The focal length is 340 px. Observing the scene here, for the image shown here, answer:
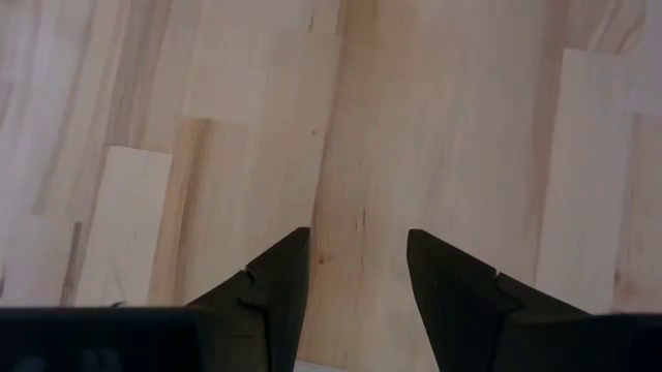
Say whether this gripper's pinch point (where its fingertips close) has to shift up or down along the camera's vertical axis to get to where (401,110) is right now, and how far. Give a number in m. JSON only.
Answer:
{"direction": "up", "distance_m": 0.068}

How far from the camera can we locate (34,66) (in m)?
0.21

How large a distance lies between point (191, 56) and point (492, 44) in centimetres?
19.0

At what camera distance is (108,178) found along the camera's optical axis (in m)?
0.20

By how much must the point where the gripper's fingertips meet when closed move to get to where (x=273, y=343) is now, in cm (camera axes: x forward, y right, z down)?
(-4.4, -2.2, 1.1)

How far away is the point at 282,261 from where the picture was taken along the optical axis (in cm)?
7.9

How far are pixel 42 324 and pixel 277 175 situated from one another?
0.559 feet

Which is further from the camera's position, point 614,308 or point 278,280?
point 614,308

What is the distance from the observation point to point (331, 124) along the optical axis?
20.7 cm

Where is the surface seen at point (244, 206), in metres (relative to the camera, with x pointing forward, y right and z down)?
(0.204, -0.054, 0.010)

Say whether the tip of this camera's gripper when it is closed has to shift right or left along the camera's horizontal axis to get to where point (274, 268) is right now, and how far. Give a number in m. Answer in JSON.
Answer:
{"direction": "left", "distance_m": 0.023}

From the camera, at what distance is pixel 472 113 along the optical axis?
20.6cm

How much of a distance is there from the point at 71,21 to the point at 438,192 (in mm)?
256

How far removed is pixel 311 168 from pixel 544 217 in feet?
0.47

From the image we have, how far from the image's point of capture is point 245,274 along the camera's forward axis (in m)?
0.07

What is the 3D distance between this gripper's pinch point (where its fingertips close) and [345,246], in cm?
9.3

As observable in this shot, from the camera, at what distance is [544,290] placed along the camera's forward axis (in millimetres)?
199

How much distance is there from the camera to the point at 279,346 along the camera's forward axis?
0.232 ft

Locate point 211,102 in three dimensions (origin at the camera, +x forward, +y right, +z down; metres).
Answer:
(0.208, -0.076, -0.054)

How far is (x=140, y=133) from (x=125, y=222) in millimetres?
56

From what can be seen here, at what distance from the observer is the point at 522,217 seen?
202 mm

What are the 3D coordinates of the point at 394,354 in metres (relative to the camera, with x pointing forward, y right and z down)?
(0.198, 0.037, 0.098)

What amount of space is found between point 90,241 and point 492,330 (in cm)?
22.8

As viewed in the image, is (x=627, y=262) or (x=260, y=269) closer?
(x=260, y=269)
